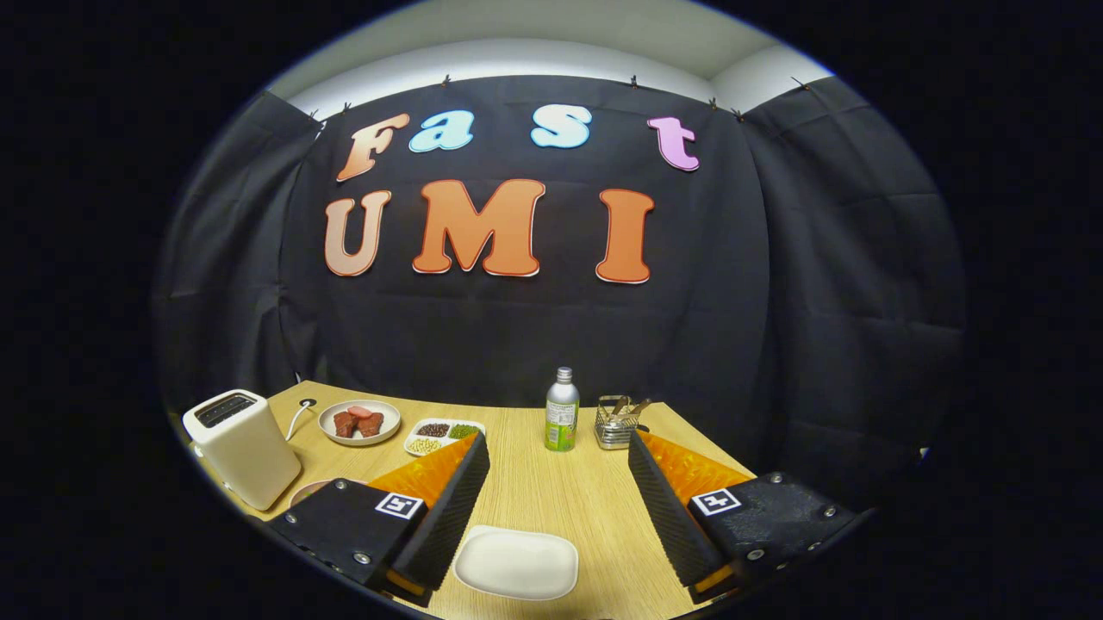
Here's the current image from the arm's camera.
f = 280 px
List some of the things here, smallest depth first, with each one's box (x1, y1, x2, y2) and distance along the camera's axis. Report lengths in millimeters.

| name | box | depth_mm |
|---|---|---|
| red meat piece | [333, 412, 357, 438] | 447 |
| red meat piece | [357, 412, 383, 437] | 477 |
| silver green bottle | [544, 367, 580, 451] | 490 |
| white round plate | [318, 400, 401, 446] | 522 |
| metal wire basket | [595, 395, 642, 450] | 524 |
| blue letter | [408, 110, 475, 152] | 661 |
| blue letter | [531, 104, 592, 148] | 671 |
| pink letter | [647, 117, 699, 171] | 683 |
| orange letter | [413, 179, 545, 276] | 716 |
| orange letter | [324, 190, 391, 276] | 726 |
| orange letter | [595, 189, 654, 284] | 756 |

